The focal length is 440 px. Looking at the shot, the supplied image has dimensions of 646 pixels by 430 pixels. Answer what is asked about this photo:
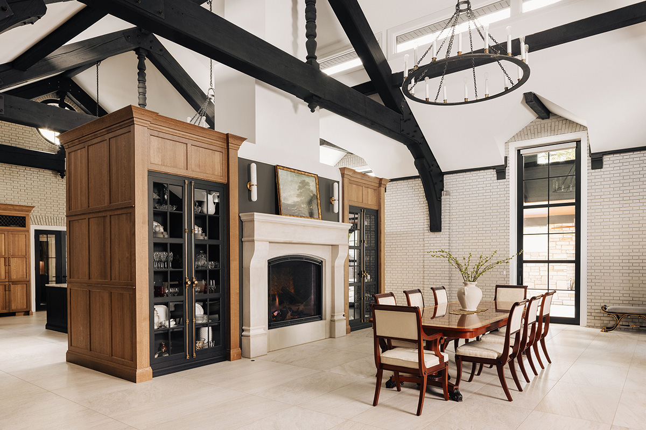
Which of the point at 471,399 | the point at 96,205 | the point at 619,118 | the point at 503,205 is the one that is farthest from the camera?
the point at 503,205

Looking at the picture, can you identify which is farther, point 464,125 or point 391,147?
point 391,147

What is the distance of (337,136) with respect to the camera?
10.2 meters

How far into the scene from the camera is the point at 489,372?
4.95 m

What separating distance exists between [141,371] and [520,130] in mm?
8112

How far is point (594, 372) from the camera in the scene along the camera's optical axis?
4.99 metres

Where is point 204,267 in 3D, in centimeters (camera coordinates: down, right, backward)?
(64, -143, -537)

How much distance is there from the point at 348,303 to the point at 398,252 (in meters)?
3.40

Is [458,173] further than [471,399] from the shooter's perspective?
Yes

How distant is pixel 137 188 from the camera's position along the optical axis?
15.2ft

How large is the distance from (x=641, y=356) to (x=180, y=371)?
5825 millimetres

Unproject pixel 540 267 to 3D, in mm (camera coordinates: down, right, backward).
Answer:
(1055, 4375, -8930)

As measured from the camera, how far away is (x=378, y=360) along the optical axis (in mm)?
3982

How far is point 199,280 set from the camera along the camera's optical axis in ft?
17.7

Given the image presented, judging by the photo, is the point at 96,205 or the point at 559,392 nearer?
the point at 559,392

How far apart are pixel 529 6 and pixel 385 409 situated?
20.1 feet

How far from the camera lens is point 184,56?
8.98 meters

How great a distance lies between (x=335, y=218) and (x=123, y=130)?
3.60 metres

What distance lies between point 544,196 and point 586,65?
2908 mm

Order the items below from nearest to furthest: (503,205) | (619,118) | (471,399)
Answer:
(471,399), (619,118), (503,205)

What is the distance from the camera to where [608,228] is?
8047 mm

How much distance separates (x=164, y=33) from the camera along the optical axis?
4113 mm

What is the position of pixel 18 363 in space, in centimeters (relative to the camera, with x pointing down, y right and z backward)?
(182, -373, -544)
